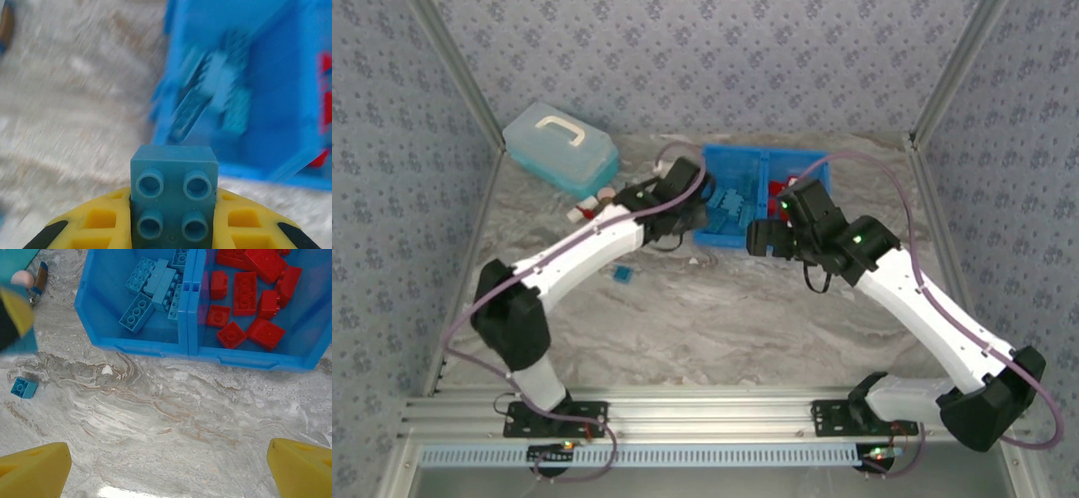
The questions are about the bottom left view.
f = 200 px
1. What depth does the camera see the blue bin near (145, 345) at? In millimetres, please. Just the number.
293
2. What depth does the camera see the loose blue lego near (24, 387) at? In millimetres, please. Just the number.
371
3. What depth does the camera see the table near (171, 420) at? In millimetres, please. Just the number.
321
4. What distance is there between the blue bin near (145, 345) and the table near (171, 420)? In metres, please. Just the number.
0.124
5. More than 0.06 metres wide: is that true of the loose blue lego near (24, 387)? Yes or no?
no
